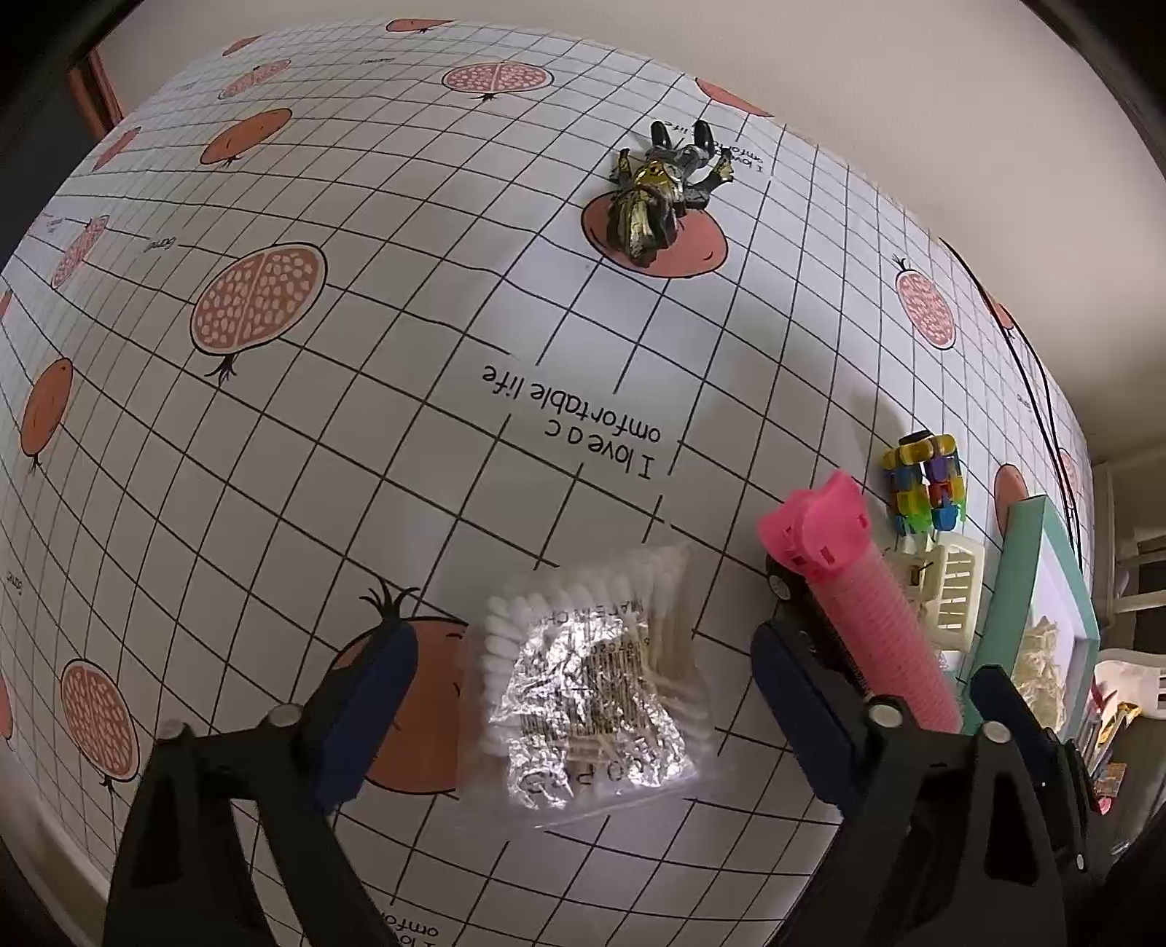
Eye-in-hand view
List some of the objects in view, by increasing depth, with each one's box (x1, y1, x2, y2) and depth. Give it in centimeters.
1. pink plastic bottle: [758, 471, 962, 732]; 10.8 cm
2. cotton swab pack: [461, 546, 715, 825]; 11.0 cm
3. black and gold figurine: [607, 120, 733, 267]; 14.2 cm
4. white plastic basket: [885, 533, 985, 653]; 14.4 cm

